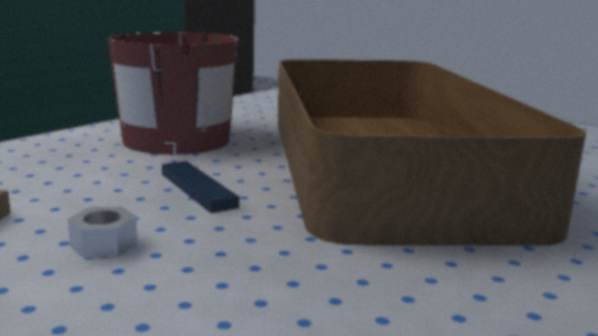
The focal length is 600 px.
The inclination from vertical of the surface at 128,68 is 4°.
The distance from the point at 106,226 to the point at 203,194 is 3 in.
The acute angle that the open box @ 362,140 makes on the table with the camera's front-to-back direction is 6°.
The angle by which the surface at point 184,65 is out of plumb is 4°.
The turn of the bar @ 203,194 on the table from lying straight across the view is 57°.
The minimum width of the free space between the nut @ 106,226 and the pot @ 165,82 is 6 in.
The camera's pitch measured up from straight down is 72°.
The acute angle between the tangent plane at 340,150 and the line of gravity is 0°.
